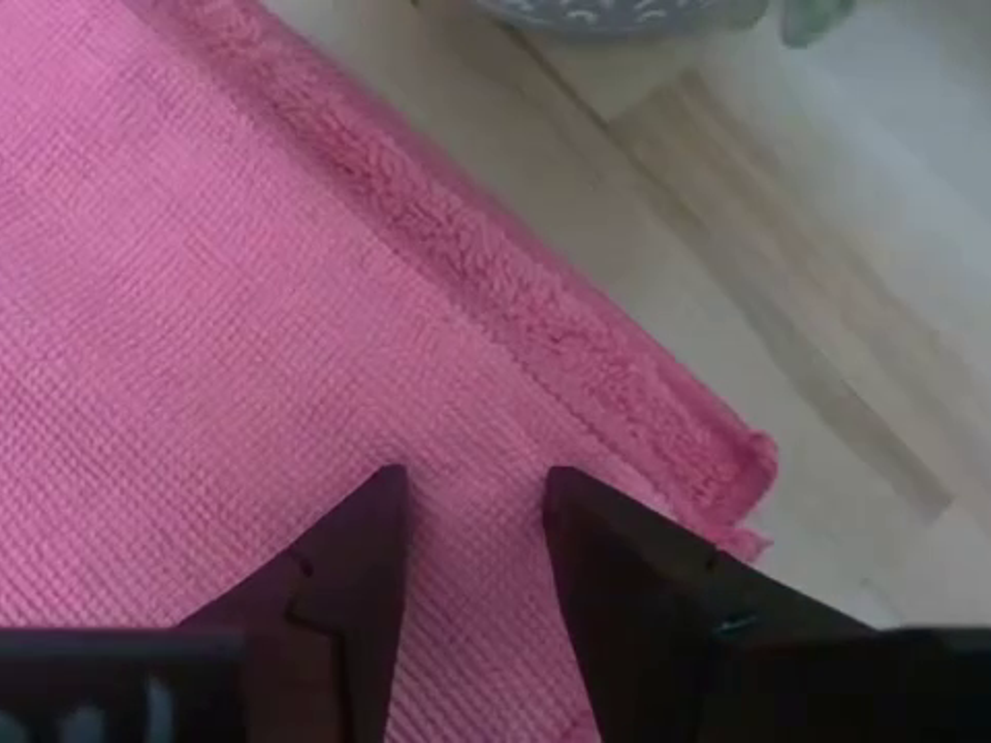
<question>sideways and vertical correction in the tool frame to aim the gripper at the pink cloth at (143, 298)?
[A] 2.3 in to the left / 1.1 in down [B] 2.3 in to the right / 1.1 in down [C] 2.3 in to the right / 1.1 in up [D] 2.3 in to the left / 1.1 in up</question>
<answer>[D] 2.3 in to the left / 1.1 in up</answer>
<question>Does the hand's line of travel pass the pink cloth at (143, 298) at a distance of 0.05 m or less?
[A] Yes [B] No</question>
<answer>[B] No</answer>
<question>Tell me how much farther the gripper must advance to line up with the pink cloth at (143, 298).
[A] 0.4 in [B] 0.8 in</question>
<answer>[B] 0.8 in</answer>
